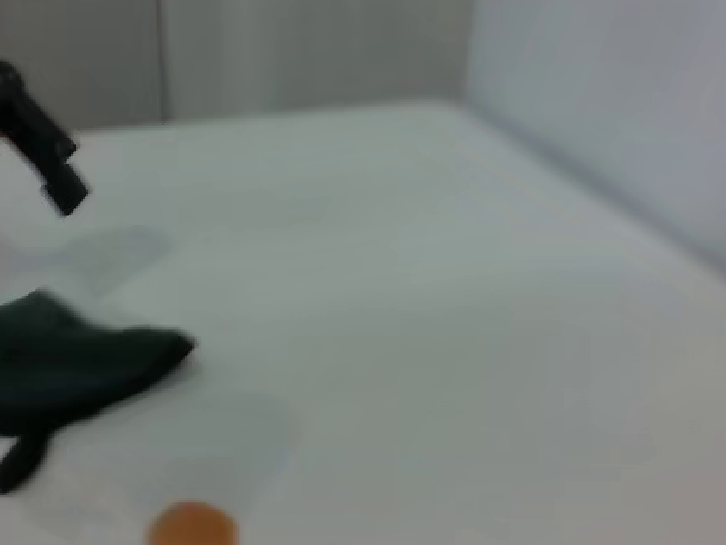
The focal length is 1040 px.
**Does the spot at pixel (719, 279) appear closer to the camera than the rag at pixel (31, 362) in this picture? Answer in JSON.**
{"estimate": false}

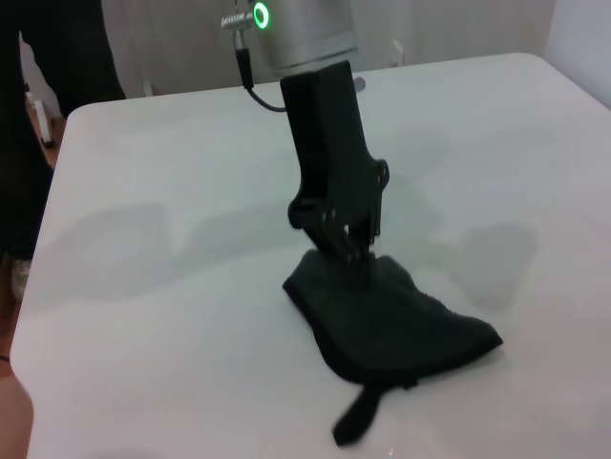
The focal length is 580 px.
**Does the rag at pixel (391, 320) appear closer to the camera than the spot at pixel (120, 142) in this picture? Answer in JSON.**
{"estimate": true}

